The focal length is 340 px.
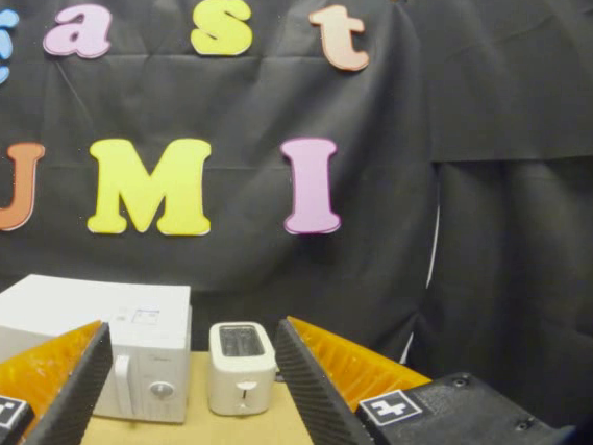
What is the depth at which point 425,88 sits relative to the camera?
41.87 inches

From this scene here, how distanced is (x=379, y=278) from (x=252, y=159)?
23.29 inches

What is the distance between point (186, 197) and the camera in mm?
899

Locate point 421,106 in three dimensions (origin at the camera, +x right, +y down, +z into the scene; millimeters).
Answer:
(472, -428, 1057)

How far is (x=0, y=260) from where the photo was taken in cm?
69.5

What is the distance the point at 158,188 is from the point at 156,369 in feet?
1.976

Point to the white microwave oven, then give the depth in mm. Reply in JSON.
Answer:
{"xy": [148, 353], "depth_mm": 440}

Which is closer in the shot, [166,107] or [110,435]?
[110,435]

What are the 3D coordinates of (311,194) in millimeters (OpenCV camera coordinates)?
(45, -91, 982)

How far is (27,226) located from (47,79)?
1.744 feet

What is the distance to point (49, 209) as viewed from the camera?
763mm

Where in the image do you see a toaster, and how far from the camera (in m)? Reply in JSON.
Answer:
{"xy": [241, 365], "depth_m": 0.552}

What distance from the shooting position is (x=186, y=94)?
870 mm

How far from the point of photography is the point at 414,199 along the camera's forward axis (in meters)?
1.068

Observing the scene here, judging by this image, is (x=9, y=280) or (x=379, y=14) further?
(x=379, y=14)

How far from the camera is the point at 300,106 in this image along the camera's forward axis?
3.153 ft

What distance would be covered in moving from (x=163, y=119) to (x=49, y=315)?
0.683 meters

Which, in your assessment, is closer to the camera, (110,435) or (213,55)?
(110,435)

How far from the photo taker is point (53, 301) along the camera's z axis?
1.668 ft
